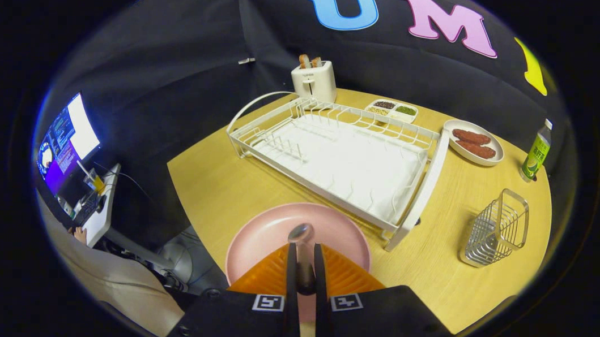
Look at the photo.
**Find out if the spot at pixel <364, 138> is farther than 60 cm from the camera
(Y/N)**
N

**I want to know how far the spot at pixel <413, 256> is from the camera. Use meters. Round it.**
The camera sees the spot at pixel <413, 256> at a depth of 0.19 m.

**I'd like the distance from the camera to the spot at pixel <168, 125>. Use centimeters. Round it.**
The depth of the spot at pixel <168, 125> is 75 cm.

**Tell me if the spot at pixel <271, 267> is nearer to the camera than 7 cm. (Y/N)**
N

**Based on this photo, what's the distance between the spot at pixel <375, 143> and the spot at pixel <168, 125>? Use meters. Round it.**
The 3D distance between the spot at pixel <375, 143> and the spot at pixel <168, 125> comes to 0.94 m.

